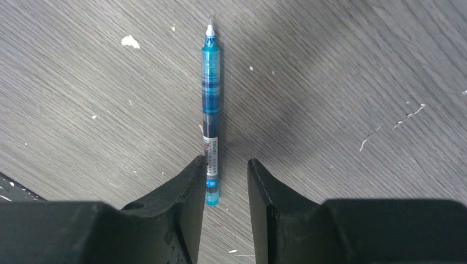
To center on the blue cap at (211, 196), the arm must translate left.
In the left-right direction, the blue pen at (210, 50) is displaced from the claw by 0.7 cm to the left.
Looking down the gripper's axis, the fingertips are behind the blue pen at (210, 50) by 2.4 cm.
